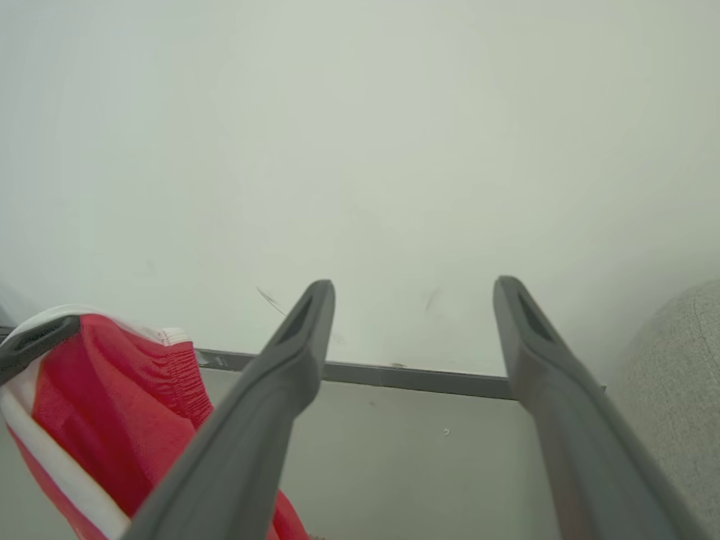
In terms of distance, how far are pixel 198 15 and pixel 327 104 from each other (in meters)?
0.140

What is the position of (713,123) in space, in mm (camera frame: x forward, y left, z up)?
(310, -290, 122)

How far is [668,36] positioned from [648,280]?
0.739 feet

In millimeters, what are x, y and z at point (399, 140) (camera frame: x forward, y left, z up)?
(400, -40, 126)

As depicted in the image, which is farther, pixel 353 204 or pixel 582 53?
pixel 353 204

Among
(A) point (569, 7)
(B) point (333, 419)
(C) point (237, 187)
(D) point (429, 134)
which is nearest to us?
(A) point (569, 7)

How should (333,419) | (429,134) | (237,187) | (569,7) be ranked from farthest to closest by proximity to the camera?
1. (333,419)
2. (237,187)
3. (429,134)
4. (569,7)

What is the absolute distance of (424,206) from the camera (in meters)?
0.428

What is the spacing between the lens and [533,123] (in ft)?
1.164

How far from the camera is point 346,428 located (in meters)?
0.616

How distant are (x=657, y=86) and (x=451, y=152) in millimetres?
174

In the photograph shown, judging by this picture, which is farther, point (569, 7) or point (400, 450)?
point (400, 450)

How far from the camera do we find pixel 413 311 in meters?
0.511

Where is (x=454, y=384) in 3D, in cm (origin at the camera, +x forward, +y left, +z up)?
(56.5, -13.8, -16.7)

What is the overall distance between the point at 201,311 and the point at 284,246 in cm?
21.2

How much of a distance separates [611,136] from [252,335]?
528mm

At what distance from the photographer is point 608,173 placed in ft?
1.167

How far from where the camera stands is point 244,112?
1.429 feet

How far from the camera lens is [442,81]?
0.362 m

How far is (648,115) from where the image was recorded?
1.060ft

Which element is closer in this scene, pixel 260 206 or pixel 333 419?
pixel 260 206

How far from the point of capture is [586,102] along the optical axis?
1.093 feet

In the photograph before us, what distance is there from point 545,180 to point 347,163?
7.77 inches
